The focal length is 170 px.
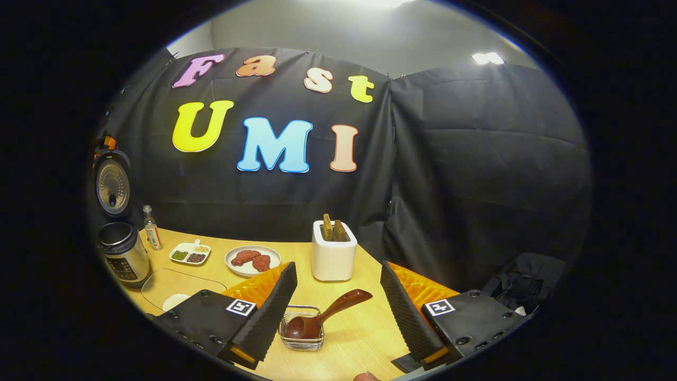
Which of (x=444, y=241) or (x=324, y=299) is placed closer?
(x=324, y=299)

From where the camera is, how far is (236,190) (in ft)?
2.30

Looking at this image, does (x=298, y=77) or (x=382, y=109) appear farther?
(x=382, y=109)

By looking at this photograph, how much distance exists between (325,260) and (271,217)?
47.0 centimetres

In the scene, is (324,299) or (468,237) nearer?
(324,299)

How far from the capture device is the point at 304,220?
33.87 inches

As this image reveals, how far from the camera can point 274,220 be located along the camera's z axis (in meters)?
0.79

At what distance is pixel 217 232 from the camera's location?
26.43 inches

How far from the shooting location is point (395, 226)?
911mm

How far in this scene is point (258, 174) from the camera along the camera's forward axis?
73.9 cm

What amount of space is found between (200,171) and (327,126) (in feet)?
2.33

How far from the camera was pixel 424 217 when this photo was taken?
2.636ft

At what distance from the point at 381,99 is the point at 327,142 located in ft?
1.82

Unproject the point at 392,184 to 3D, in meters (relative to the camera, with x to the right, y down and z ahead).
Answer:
(0.314, -0.058, 0.976)

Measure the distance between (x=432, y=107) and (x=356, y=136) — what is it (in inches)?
19.40

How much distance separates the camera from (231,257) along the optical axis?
47.6 centimetres

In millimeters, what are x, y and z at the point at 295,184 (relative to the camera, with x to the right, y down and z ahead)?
(-218, -52, 820)
